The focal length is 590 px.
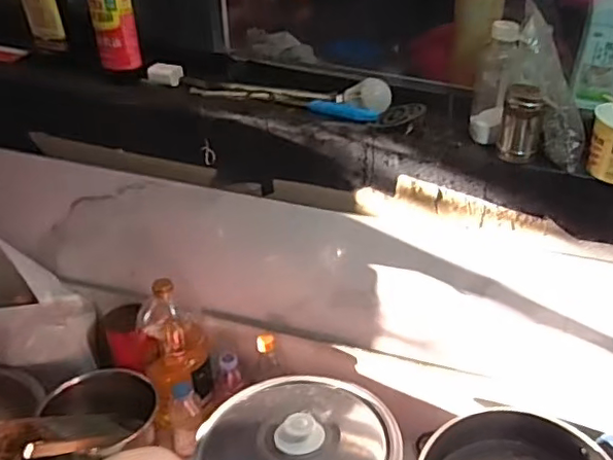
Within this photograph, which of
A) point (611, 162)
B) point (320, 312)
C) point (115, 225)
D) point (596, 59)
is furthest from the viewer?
point (115, 225)

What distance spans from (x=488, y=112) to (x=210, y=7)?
51.2cm

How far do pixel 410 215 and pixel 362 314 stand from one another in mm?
232

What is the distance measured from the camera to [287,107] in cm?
103.5

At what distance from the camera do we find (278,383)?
102.0cm

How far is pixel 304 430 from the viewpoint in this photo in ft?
2.837

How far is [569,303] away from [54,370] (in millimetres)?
1005

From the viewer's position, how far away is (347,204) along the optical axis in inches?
40.01

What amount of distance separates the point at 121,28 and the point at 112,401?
0.663 meters

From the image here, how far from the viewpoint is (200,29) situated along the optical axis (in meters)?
1.094

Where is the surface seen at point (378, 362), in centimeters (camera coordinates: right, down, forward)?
(14.3, 25.5, 110.7)

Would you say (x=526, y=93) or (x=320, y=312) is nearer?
(x=526, y=93)

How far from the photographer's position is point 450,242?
3.192 ft

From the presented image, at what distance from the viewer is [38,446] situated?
1025mm

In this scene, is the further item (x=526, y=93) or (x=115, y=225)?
(x=115, y=225)

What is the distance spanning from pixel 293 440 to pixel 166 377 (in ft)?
1.307

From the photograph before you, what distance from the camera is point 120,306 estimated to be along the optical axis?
4.374 ft

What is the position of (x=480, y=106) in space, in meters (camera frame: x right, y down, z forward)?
(0.288, -0.201, 0.936)

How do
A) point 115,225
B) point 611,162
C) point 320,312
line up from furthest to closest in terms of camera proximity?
point 115,225 → point 320,312 → point 611,162

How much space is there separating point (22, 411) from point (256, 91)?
778mm

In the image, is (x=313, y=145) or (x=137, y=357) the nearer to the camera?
(x=313, y=145)

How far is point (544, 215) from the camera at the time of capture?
900mm

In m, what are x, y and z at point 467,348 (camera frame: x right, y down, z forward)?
(0.298, 0.218, 1.036)
